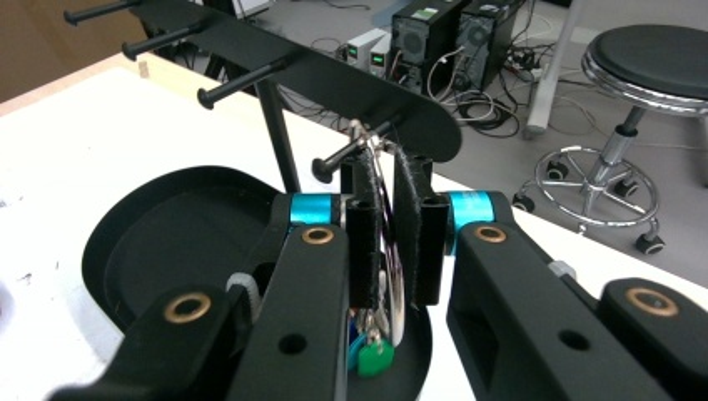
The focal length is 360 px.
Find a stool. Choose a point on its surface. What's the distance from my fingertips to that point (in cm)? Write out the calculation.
Where the fingertips would meet: pixel (382, 221), depth ≈ 11.2 cm
Stool: pixel (645, 60), depth ≈ 73.4 cm
Forward = object depth - fingertip depth = 73.4 - 11.2 = 62.2 cm
Right of the fingertips ≈ 58.6 cm
Down from the fingertips ≈ -29.0 cm
Straight-line distance = sqrt(forward^2 + right^2 + down^2) = sqrt(62.2^2 + 58.6^2 + (-29.0)^2) = 90.2 cm
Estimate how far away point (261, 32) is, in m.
0.164
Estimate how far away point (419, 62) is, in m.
1.443
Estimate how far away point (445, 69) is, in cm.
153.5
